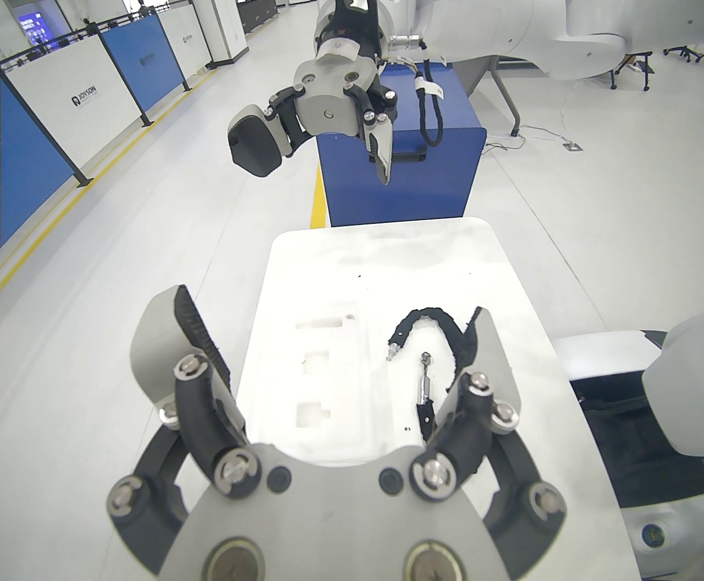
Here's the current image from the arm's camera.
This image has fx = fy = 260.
Order pixel column 585, row 395 and pixel column 378, row 438 by distance to the camera: which is closest?
Pixel column 378, row 438
How far from pixel column 100, row 127 is pixel column 378, row 438?
419.7 cm
Which is nearest the camera out of pixel column 443, row 369 and pixel column 100, row 127?
Pixel column 443, row 369
depth check: pixel column 542, row 372 vs pixel column 185, row 28, which is farther
Pixel column 185, row 28
How far is pixel column 414, row 376 from me, looking through this camera?
47.9 cm
Tell me the distance between pixel column 185, row 28 and pixel column 443, row 369.
632.6 cm
How distant is pixel column 542, row 372 from pixel column 414, row 376?
22.5 cm
